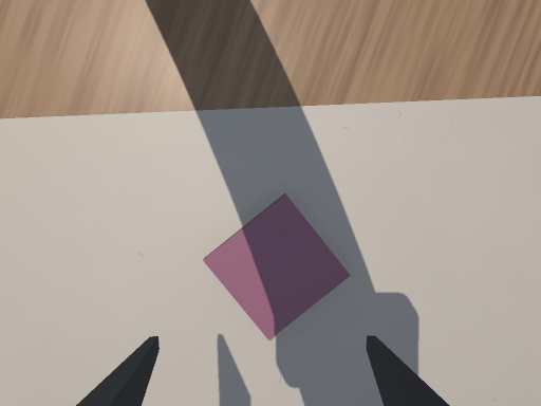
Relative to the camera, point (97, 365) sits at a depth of 20.1 centimeters.
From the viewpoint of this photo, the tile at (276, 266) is 19.5 centimeters away.
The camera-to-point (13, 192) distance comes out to 19.4 centimeters.
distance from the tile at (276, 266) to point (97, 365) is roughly 11.2 centimeters
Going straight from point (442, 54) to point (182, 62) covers 13.9 centimeters.
